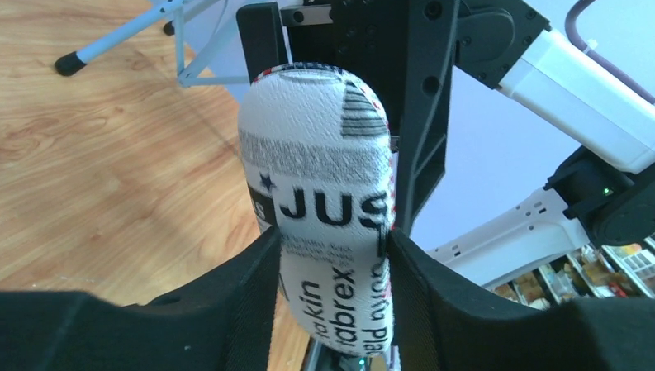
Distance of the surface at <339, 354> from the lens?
48.1 cm

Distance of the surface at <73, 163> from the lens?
35.1 cm

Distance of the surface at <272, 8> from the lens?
17.8 cm

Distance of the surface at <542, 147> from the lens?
65.4 cm

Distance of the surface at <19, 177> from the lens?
30.4 cm

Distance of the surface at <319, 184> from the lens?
13.1 cm

